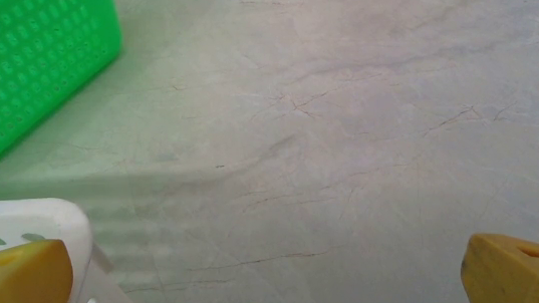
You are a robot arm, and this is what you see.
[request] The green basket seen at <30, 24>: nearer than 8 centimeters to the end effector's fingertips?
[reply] no
